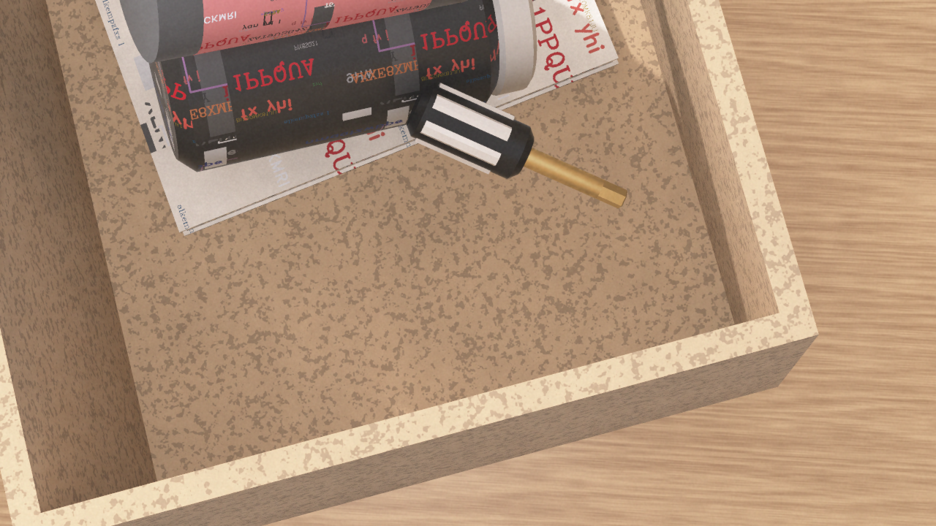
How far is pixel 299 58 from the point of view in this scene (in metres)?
0.688

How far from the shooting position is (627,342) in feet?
2.505

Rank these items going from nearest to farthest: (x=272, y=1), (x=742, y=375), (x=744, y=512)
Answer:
(x=272, y=1), (x=742, y=375), (x=744, y=512)

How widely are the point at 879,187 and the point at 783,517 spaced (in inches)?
5.44

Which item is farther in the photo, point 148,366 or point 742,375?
point 148,366

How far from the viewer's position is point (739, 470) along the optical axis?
2.476 ft

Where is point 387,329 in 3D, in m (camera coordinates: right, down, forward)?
(-0.033, 0.027, 0.773)

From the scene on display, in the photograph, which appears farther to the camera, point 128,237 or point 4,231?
point 128,237

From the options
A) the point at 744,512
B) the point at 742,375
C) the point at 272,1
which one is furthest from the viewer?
the point at 744,512

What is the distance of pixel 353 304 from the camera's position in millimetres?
776

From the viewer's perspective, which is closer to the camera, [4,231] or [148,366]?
[4,231]

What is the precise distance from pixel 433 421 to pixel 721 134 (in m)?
0.132

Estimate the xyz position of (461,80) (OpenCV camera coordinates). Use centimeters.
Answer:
(-0.2, -6.8, 71.3)

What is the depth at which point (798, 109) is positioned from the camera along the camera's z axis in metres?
0.776

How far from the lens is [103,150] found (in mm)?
795

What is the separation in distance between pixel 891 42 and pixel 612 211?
0.133 m

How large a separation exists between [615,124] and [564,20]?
1.86 inches

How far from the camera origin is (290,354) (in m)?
0.774

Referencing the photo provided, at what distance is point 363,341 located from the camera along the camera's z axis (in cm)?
77.3

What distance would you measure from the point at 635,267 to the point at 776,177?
0.224ft

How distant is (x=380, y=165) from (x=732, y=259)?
163 millimetres

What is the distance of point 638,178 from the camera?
77.4 centimetres

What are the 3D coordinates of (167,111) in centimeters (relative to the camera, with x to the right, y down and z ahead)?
(-11.1, -5.6, 70.8)
